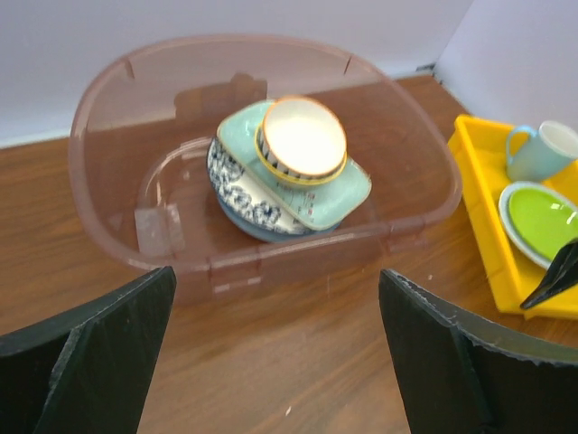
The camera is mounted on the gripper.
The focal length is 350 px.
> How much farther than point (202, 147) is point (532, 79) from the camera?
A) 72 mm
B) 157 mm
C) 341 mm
B
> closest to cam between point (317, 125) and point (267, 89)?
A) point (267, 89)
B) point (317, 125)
B
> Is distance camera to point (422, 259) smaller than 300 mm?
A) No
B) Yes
A
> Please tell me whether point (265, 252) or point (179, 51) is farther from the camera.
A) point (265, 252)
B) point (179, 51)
B
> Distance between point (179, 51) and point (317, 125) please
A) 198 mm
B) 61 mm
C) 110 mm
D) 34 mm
A
